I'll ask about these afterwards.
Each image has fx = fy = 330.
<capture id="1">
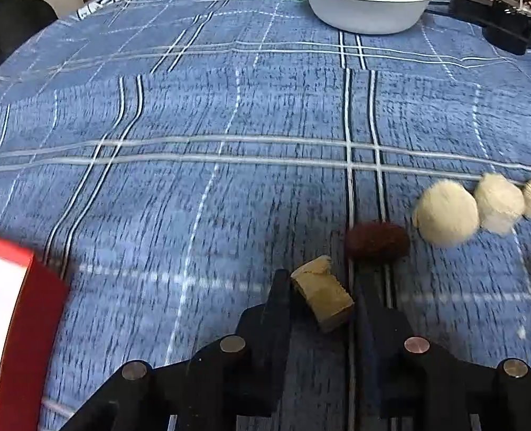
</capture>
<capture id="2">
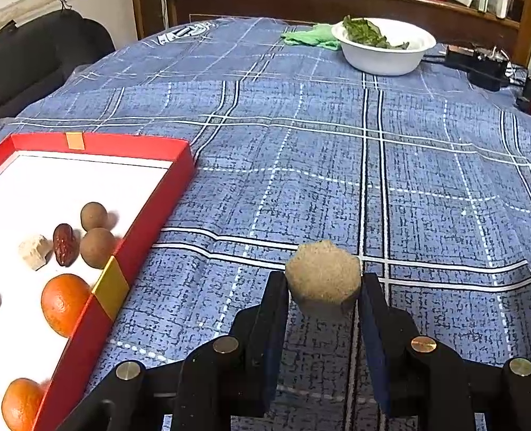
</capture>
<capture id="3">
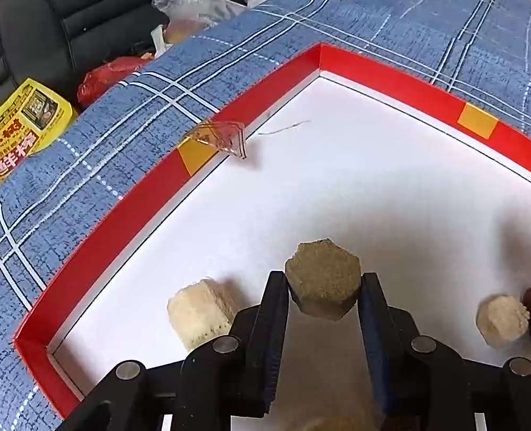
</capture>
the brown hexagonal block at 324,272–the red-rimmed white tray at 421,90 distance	0.148 m
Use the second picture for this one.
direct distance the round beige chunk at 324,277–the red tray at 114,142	0.227 m
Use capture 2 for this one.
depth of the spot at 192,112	0.335 m
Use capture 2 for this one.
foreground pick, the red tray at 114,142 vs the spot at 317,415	The spot at 317,415
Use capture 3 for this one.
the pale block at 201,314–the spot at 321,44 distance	0.190 m
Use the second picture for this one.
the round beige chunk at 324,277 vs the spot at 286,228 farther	The spot at 286,228
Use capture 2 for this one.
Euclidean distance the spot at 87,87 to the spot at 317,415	0.510 m
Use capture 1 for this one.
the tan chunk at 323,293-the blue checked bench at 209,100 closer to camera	The tan chunk
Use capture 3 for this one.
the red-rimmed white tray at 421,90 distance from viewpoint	0.183 m
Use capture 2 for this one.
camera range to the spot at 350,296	0.107 m
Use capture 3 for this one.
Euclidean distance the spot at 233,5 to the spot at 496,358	0.847 m
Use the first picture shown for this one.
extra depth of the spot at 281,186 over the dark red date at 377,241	0.035 m
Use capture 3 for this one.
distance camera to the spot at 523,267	0.135 m
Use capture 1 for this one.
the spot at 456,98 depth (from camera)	0.172 m
